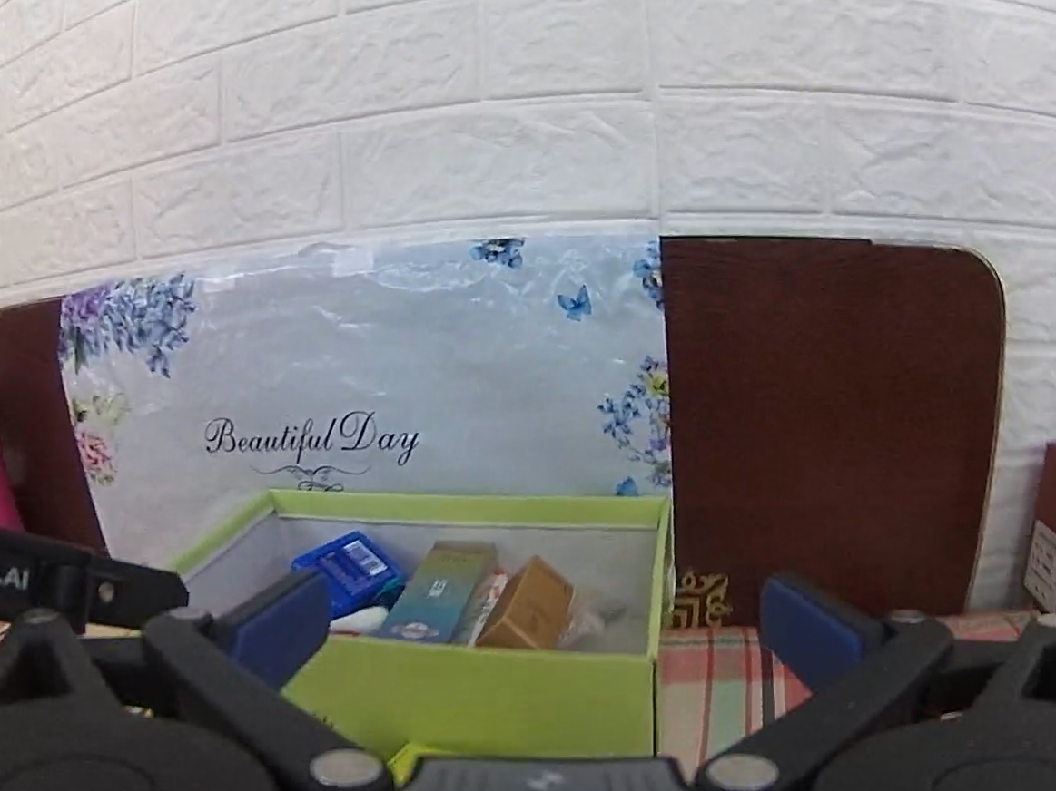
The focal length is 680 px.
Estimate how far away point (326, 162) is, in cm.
41.0
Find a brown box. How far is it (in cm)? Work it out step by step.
Location: (533, 610)
Edges: (500, 597), (565, 629)
Apparent size = sqrt((565 - 500)^2 + (629 - 597)^2) = 72 px
Actual size: about 3.7 cm
Distance = focal length * actual size / apparent size = 680 * 3.7 / 72 = 34.9 cm
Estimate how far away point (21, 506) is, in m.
0.54
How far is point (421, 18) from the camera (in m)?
0.37
